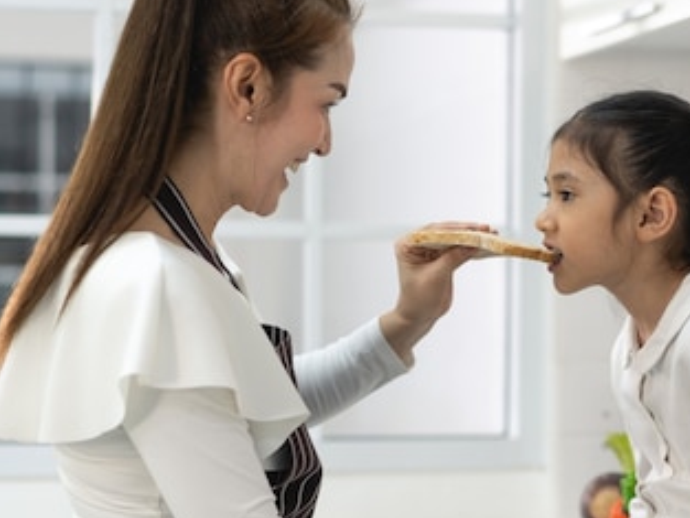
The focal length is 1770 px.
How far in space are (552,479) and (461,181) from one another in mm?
535

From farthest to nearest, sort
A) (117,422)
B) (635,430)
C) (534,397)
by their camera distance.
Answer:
(534,397) > (635,430) > (117,422)

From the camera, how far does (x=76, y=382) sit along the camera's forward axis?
1.44 metres

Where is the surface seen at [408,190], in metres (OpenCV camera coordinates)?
(0.11, -0.12, 3.05)

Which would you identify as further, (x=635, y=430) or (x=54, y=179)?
(x=54, y=179)

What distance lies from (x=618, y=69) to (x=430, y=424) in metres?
0.69

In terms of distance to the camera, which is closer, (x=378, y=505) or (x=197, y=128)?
(x=197, y=128)

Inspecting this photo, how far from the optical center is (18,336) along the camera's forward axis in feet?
4.98

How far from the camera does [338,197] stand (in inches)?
119

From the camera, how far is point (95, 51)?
2.81 meters

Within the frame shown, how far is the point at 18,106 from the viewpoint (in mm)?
4520

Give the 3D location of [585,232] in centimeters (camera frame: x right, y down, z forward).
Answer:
(24, -3, 178)

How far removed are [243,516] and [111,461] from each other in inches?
5.5

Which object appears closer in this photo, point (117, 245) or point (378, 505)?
point (117, 245)

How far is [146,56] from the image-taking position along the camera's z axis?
148 centimetres

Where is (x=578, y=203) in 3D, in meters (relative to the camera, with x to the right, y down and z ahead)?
(0.24, -0.06, 1.79)

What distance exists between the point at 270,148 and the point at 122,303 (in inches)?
8.1

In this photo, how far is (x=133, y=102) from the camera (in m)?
1.48

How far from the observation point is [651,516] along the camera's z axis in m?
1.77

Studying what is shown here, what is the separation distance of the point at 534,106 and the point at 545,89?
4cm

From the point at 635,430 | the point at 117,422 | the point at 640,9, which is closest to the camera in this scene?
the point at 117,422

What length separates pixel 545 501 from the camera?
2.94 m

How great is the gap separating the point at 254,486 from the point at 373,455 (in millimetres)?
1480
